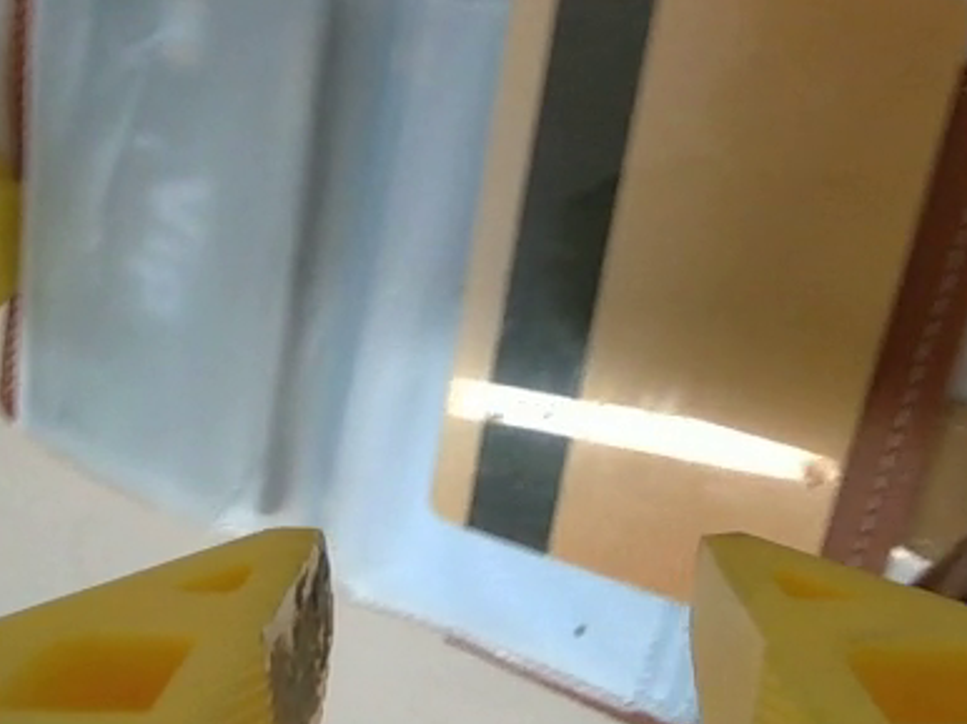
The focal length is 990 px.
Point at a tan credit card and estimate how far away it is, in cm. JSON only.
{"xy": [717, 124], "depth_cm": 12.0}
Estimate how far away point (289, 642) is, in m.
0.080
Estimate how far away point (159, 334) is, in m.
0.166
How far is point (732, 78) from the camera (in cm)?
11.8
